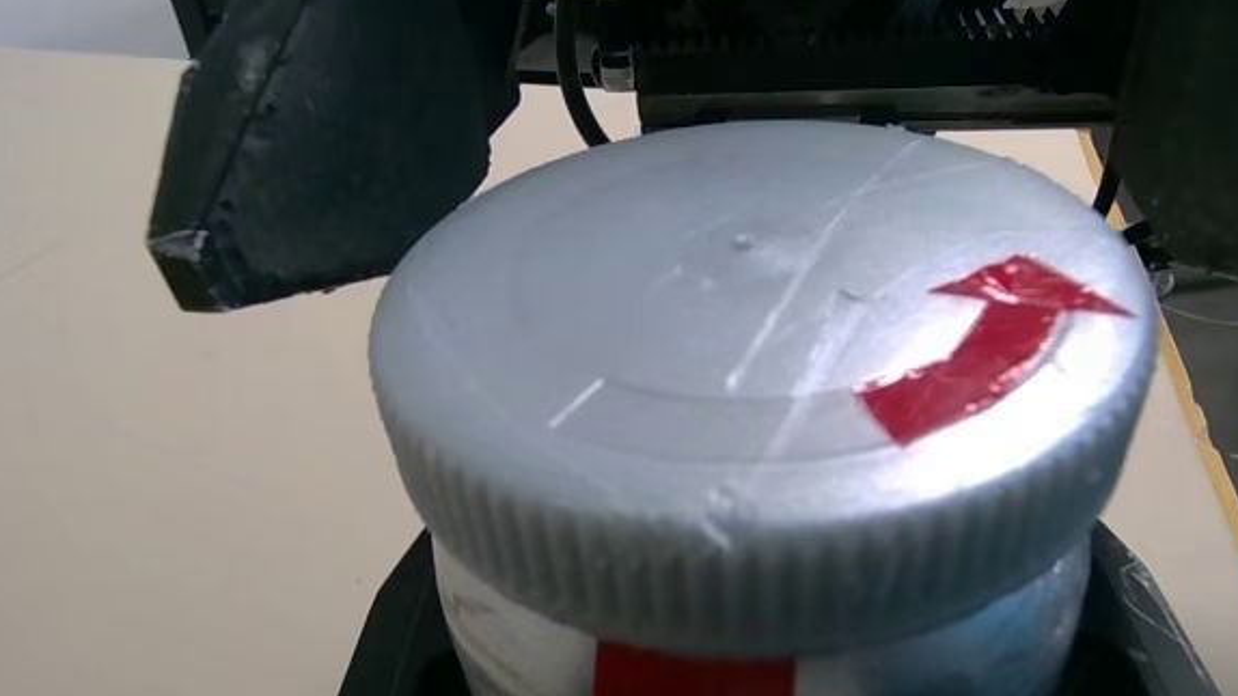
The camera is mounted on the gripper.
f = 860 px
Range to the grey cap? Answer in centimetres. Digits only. 6.0
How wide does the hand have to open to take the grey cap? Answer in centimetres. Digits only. 5.7
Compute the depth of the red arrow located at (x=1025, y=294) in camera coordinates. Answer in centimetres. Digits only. 6.7
